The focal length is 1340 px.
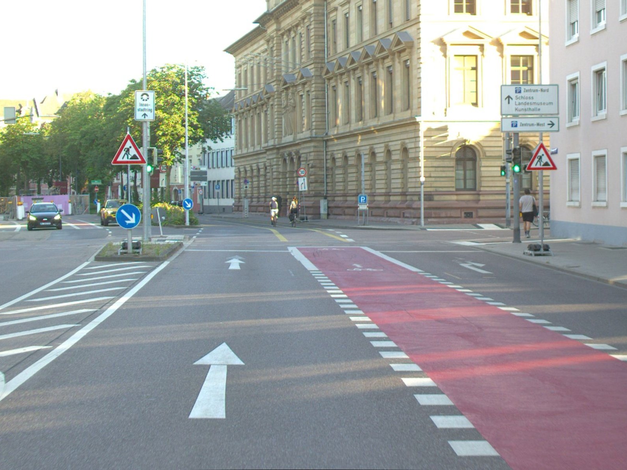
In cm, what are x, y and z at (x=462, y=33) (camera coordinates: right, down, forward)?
(800, -1077, 7208)

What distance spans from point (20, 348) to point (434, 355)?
4007mm

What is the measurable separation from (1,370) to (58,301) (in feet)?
24.4

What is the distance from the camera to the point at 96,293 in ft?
66.0

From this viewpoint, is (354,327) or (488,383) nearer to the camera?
(488,383)

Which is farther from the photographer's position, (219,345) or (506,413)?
(219,345)

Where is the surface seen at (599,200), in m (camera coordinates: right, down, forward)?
(9.09, -1.09, 42.74)

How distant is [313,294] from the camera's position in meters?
20.4

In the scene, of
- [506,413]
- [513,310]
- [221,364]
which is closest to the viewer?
[506,413]

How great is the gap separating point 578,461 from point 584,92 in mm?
38305

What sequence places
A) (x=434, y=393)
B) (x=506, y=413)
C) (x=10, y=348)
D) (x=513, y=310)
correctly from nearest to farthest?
(x=506, y=413)
(x=434, y=393)
(x=10, y=348)
(x=513, y=310)

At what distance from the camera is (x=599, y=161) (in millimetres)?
42730

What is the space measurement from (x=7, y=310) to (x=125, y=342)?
179 inches

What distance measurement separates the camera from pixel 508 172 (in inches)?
2869

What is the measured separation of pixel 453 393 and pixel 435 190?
61.6m

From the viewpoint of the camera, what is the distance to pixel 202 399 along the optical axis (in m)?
9.85

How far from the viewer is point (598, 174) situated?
140ft

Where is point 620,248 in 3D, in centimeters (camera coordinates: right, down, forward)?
(816, 35, 3574)

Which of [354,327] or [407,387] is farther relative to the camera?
[354,327]

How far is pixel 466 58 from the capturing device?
7269 centimetres

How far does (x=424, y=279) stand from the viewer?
960 inches

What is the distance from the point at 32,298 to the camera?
19.5m

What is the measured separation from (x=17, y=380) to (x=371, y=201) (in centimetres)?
6400
